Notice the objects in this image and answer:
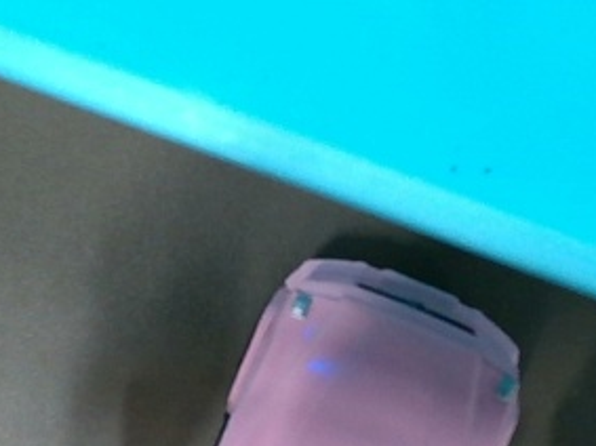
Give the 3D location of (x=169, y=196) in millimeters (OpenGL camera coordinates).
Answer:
(-26, 5, -170)

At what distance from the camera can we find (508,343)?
161 millimetres

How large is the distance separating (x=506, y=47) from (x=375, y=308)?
0.200ft

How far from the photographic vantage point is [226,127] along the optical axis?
0.532 feet

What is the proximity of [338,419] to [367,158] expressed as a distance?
0.057m

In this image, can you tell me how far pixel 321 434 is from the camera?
5.21 inches

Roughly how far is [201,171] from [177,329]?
33 millimetres

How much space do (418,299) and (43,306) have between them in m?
0.078

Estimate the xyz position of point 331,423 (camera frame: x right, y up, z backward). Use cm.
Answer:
(0.6, -3.3, -13.3)

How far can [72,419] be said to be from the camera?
0.565 feet

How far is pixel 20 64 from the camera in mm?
164

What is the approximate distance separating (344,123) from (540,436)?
77mm

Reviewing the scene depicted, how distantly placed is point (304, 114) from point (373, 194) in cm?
2.3

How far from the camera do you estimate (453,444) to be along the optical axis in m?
0.135

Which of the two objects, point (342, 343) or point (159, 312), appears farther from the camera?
point (159, 312)

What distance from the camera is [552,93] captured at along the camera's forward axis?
164mm

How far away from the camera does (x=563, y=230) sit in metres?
0.165

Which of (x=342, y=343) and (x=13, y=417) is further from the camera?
(x=13, y=417)

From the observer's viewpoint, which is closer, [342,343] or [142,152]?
[342,343]

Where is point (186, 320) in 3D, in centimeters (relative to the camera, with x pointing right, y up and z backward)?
(-2.3, -2.1, -17.0)

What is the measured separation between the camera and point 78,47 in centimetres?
17.0
